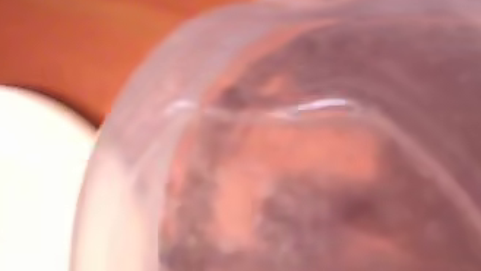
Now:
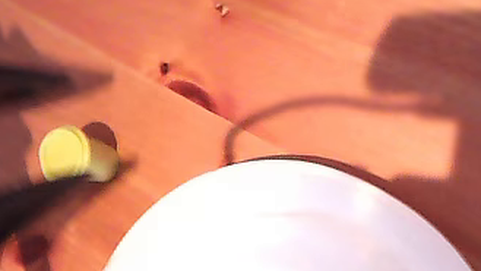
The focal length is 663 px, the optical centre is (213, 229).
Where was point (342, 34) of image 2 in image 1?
out of view
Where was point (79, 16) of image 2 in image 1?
out of view
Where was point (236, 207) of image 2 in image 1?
out of view
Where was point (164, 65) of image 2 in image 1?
out of view
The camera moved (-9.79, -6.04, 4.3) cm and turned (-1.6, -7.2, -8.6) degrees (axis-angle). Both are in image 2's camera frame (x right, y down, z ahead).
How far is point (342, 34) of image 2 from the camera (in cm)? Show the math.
Same point in image 1: out of view, so can't triangulate
Depth by eye: about 29.1 cm
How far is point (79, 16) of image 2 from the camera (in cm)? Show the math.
Same point in image 1: out of view, so can't triangulate
Depth by eye: about 36.8 cm
